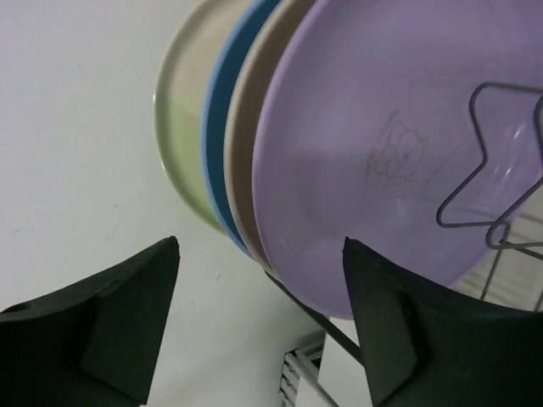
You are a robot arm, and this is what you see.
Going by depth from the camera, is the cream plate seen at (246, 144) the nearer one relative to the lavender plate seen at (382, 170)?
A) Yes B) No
A
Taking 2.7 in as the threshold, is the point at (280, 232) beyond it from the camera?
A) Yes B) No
A
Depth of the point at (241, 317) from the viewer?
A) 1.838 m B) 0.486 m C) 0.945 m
B
